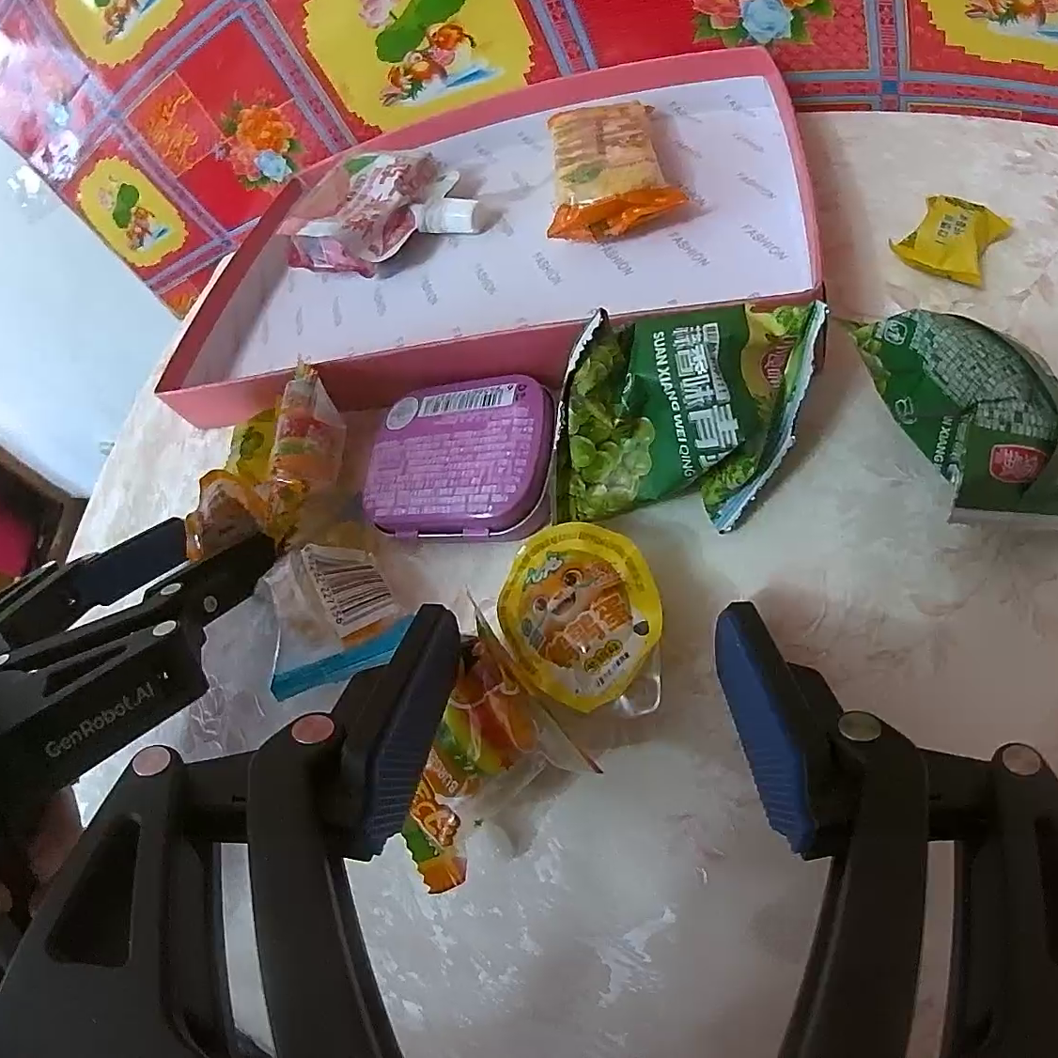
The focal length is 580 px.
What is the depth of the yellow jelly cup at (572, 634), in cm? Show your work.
True size ≈ 3.9 cm
Opposite edges: (546, 697), (616, 533)
Size in the image = √((616 − 546)² + (697 − 533)²) = 178 px
Distance from the camera = focal length × true size / size in the image = 580 × 3.9 / 178 = 12.7 cm
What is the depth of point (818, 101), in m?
0.218
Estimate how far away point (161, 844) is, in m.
0.044
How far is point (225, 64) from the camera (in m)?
0.215
